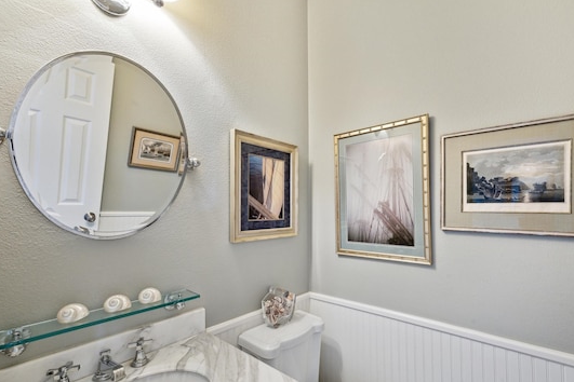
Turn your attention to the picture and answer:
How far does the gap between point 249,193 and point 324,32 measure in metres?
1.11

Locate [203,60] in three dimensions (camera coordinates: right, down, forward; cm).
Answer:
(-36, -56, 121)

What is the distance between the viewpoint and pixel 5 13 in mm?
781

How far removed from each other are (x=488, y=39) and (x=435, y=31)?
230 millimetres

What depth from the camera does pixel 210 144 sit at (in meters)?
1.20

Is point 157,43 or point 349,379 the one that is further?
point 349,379

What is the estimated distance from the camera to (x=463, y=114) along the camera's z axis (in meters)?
1.14

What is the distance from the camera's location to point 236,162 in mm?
1267

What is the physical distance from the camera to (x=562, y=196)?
912 millimetres

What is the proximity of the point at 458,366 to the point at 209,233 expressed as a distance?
1.22m

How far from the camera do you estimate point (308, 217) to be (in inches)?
65.9

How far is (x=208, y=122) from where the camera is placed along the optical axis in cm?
120

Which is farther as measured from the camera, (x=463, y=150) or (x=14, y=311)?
(x=463, y=150)

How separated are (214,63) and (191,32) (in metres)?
0.14

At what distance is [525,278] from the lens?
97 centimetres

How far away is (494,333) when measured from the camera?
1.03m

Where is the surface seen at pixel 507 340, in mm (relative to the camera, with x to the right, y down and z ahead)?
(869, 590, 993)

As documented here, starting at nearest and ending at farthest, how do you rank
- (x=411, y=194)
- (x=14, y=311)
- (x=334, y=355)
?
(x=14, y=311)
(x=411, y=194)
(x=334, y=355)

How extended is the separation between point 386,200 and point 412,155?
0.81 ft

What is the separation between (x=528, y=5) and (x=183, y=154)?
4.75 feet

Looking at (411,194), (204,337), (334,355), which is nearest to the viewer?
(204,337)

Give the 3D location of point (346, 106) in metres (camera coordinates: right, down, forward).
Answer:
(0.34, -0.48, 1.54)

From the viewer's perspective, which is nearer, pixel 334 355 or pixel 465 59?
pixel 465 59
